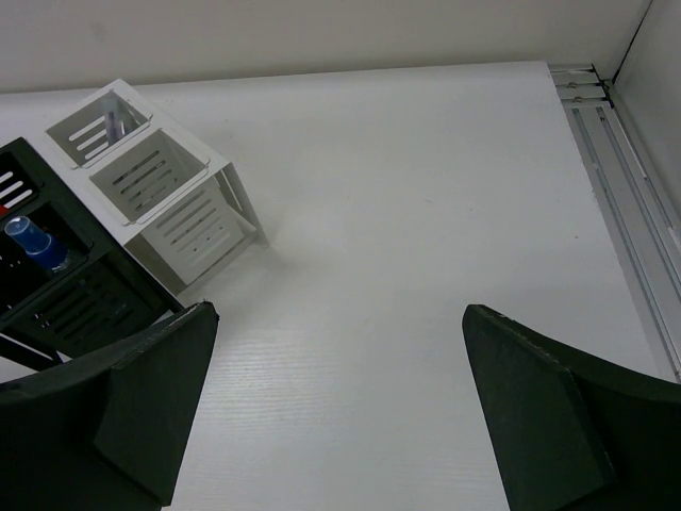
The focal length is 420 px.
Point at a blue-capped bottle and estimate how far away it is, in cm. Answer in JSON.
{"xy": [36, 247], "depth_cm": 30.6}
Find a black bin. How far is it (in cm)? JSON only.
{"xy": [64, 293], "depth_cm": 31.1}
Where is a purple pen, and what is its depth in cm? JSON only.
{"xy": [112, 117], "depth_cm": 41.6}
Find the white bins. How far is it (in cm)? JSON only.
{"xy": [149, 172], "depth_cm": 39.1}
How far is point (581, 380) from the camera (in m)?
0.077
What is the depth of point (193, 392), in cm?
12.8
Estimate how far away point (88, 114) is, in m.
0.409
